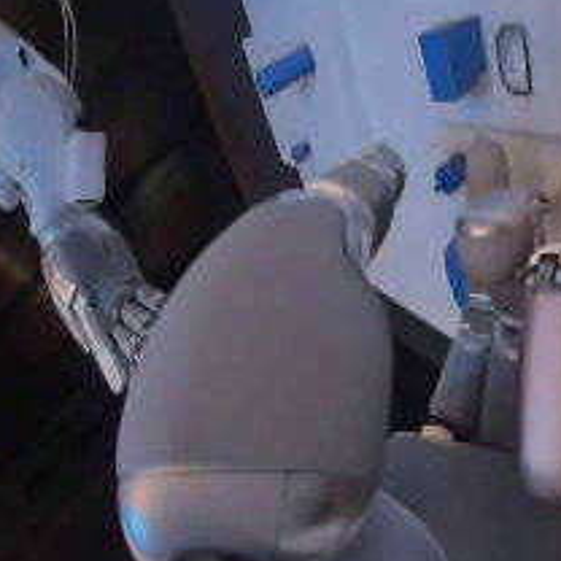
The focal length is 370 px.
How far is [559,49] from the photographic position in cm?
8.8

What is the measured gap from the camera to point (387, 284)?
33.3cm

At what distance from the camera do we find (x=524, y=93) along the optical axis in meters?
0.110

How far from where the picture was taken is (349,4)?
18.1cm

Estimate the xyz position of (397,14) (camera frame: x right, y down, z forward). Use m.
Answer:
(0.051, -0.104, 0.153)

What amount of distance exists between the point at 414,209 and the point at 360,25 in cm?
10.3

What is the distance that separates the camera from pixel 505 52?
108mm

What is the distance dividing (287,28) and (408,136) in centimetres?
12.1

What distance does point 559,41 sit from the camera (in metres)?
0.086

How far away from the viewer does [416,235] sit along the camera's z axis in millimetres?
246

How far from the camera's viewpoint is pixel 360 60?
0.197m

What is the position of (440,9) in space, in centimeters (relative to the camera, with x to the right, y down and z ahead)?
(6.3, -9.3, 12.8)

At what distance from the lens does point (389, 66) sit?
0.583 ft

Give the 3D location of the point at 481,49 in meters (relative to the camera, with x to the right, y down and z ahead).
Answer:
(0.076, -0.074, 0.117)

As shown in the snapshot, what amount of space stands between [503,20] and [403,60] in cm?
6.8
